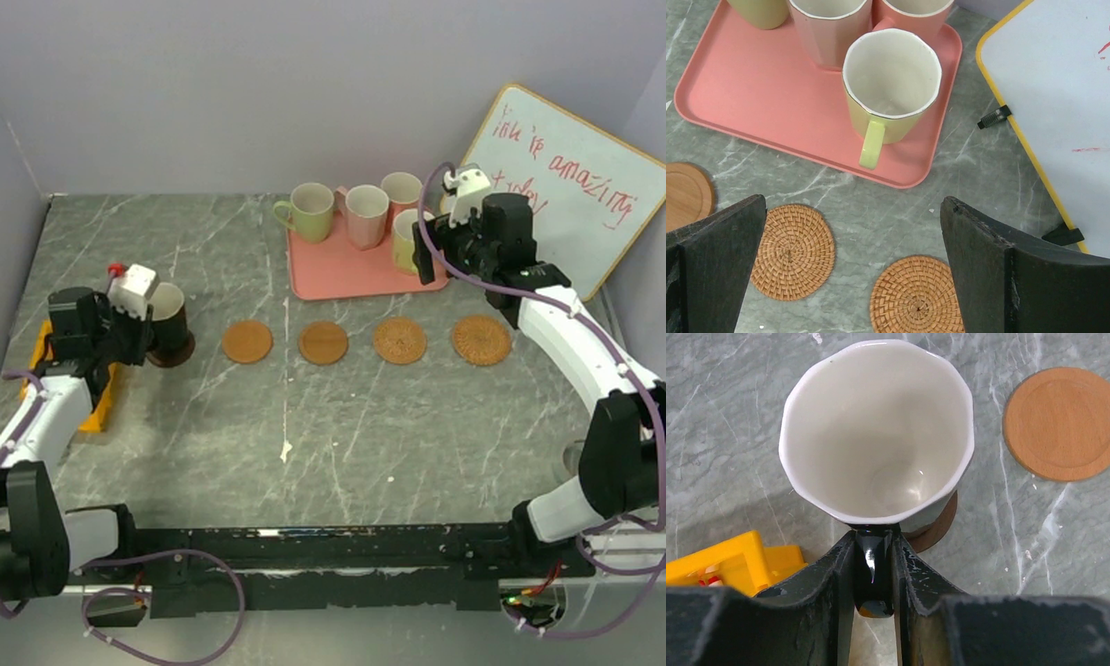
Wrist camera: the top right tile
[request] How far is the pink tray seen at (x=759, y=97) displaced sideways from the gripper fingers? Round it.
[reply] 12 centimetres to the left
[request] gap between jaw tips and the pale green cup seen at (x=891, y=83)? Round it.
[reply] 21 centimetres
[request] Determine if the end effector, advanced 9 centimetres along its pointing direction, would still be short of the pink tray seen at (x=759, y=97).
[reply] yes
